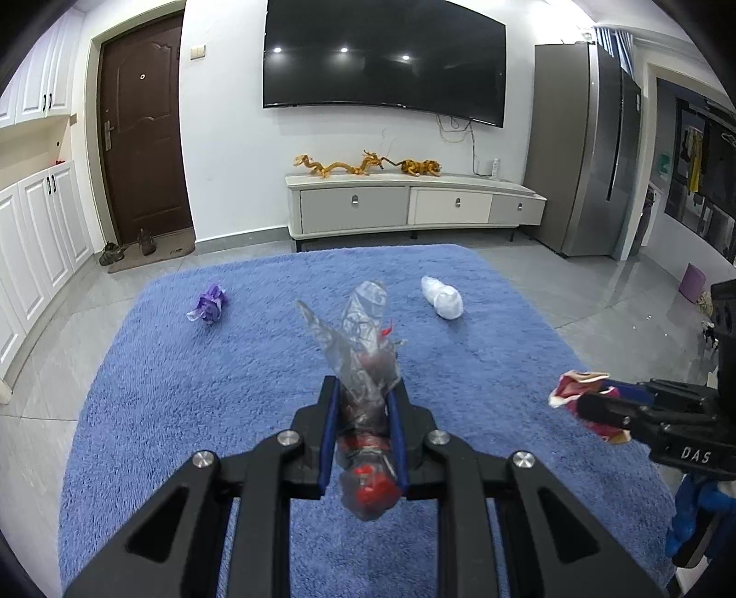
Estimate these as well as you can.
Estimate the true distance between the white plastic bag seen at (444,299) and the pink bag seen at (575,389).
190 mm

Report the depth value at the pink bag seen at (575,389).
144 mm

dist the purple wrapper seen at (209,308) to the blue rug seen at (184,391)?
103 mm

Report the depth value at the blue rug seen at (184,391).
230 mm

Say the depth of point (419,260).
448 mm

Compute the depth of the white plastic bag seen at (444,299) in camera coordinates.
316 mm

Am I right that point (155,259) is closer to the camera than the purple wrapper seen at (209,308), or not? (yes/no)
no

